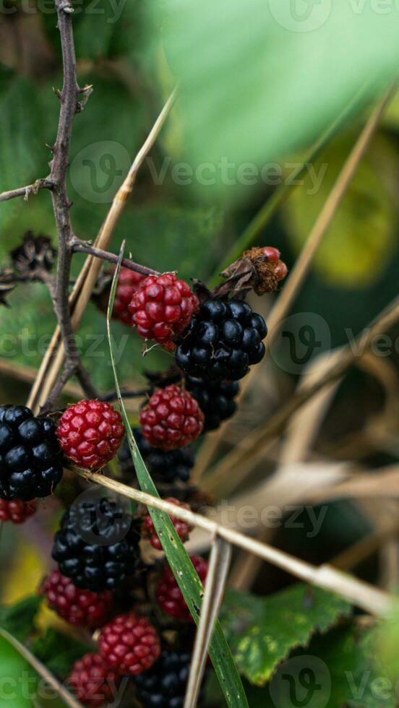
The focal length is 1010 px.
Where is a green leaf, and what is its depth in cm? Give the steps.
Position in the image: (275, 625)
Edges: (230, 644), (342, 599)
Size in pixels = √((342 - 230)² + (644 - 599)²) = 121 px
Real size ≈ 3.2 cm
Distance from the camera = focal length × real size / size in pixels = 1010 × 3.2 / 121 = 26.7 cm
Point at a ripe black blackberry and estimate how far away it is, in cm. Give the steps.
Position in the image: (97, 545)
Edges: (95, 592), (100, 499)
Size in pixels = √((100 - 95)² + (592 - 499)²) = 93 px
Real size ≈ 2.0 cm
Distance from the camera = focal length × real size / size in pixels = 1010 × 2.0 / 93 = 21.7 cm
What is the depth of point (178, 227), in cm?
33.6
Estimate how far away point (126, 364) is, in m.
0.312
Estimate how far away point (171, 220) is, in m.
0.337
